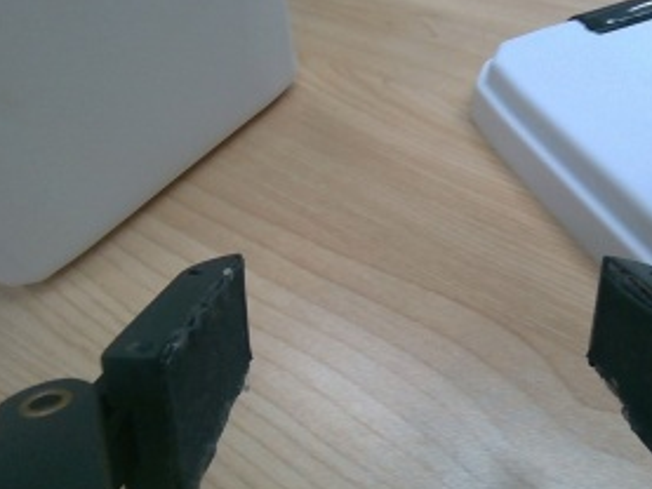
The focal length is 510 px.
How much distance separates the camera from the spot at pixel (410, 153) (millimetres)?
215
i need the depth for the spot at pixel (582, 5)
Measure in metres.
0.279
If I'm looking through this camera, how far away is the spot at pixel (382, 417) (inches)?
5.7
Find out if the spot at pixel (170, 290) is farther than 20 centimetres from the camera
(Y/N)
N.
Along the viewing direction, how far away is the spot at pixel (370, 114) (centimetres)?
23.5
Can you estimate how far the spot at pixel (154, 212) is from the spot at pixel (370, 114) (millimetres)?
103
